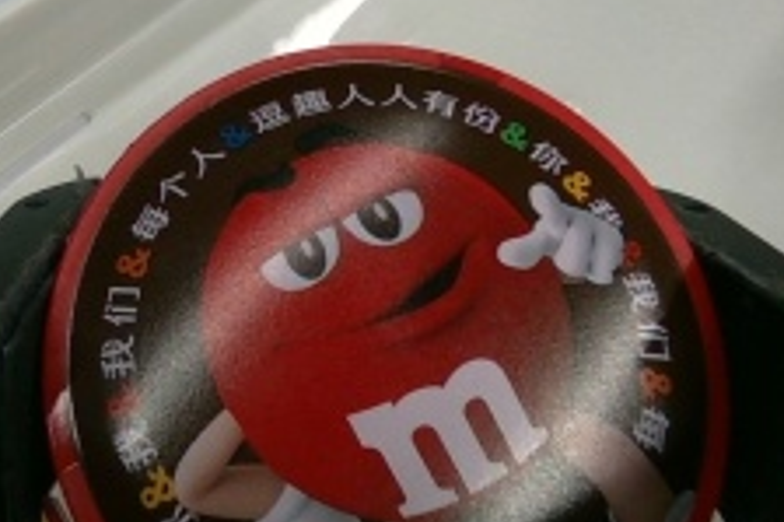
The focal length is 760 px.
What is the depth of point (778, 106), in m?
0.219
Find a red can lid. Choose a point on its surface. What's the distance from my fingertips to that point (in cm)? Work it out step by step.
Where the fingertips would meet: pixel (352, 233), depth ~ 11.4 cm
Red can lid: pixel (386, 366), depth ~ 7.1 cm
Ahead = object depth - fingertip depth = 7.1 - 11.4 = -4.3 cm
Right of the fingertips ~ 0.0 cm
Down from the fingertips ~ 1.0 cm
Straight-line distance = sqrt(ahead**2 + right**2 + down**2) = sqrt((-4.3)**2 + 0.0**2 + 1.0**2) = 4.4 cm
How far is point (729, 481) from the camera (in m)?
0.076
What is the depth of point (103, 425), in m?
0.068
